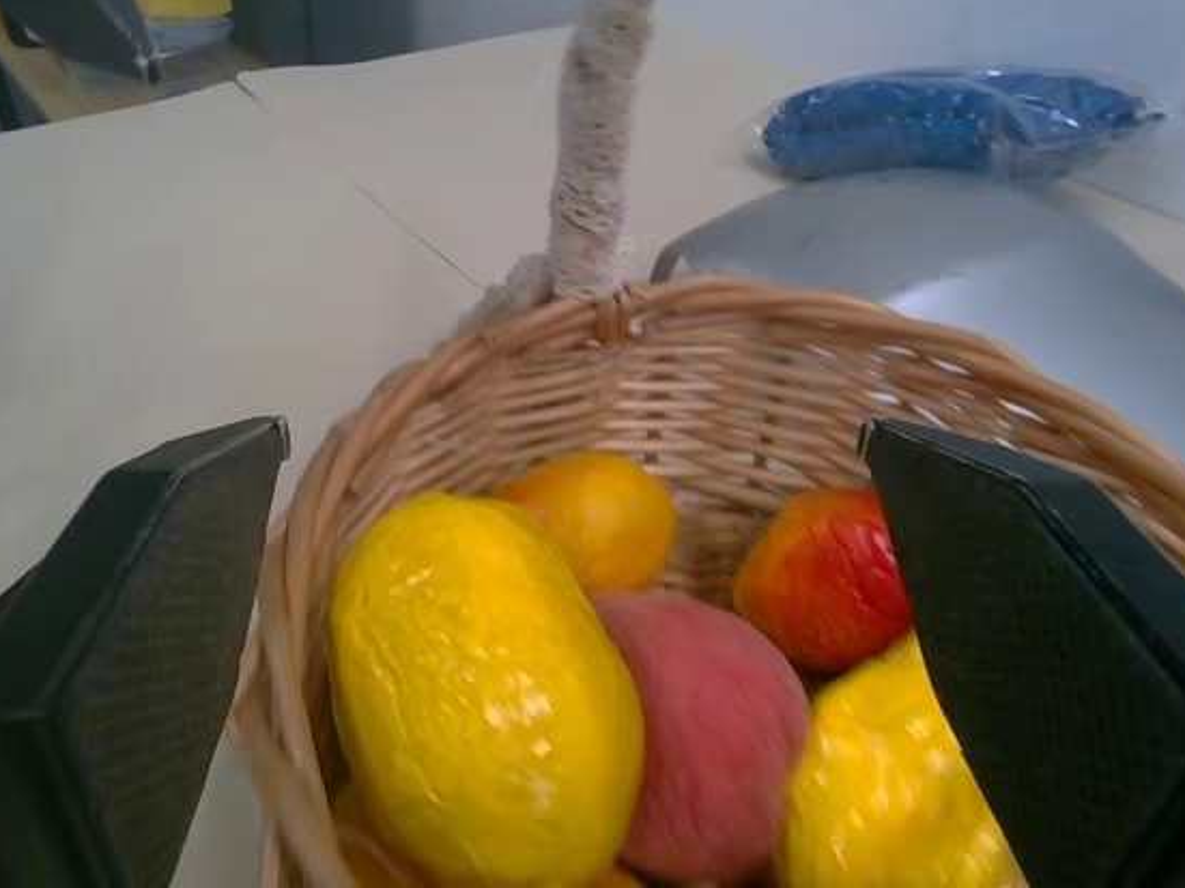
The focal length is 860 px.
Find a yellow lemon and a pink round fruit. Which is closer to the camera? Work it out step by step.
Yellow lemon: pixel (487, 693), depth ≈ 14.3 cm
Pink round fruit: pixel (725, 706), depth ≈ 16.9 cm
Comparison: 14.3 < 16.9
Closer to the camera: yellow lemon
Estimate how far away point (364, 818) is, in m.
0.14
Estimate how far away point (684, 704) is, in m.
0.17
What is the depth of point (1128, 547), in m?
0.07
